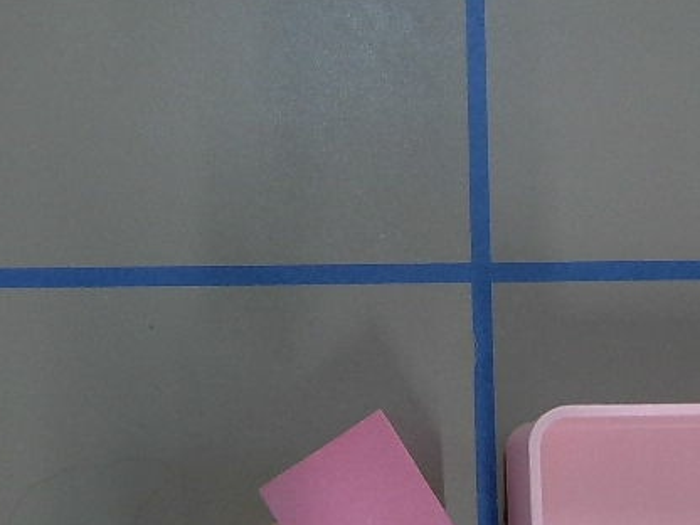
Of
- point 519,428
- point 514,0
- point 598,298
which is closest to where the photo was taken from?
point 519,428

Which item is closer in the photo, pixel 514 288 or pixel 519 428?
pixel 519 428

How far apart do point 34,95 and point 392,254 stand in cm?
20.3

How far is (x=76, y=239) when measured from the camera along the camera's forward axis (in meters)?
0.397

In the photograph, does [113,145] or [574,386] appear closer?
[574,386]

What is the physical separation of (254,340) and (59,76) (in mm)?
172

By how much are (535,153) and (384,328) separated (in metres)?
0.120

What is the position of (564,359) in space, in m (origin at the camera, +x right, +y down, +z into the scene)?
(0.107, 0.048, 0.380)

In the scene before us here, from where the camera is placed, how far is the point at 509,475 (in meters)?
0.356

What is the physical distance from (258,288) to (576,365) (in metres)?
0.163

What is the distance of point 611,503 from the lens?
1.195 feet

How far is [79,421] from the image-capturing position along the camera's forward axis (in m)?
0.380

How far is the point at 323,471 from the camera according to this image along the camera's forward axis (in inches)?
11.86

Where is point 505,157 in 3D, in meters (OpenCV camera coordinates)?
(0.080, -0.054, 0.399)

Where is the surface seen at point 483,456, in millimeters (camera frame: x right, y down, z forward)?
(65, 95, 373)

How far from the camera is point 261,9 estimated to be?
1.365ft

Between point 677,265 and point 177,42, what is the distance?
0.281 metres

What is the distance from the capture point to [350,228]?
1.295ft

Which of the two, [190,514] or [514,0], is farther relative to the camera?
[514,0]

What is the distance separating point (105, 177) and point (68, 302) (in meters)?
0.066

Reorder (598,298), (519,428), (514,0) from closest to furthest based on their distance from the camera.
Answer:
1. (519,428)
2. (598,298)
3. (514,0)

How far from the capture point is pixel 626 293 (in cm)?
38.6

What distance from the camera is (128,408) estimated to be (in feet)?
1.250
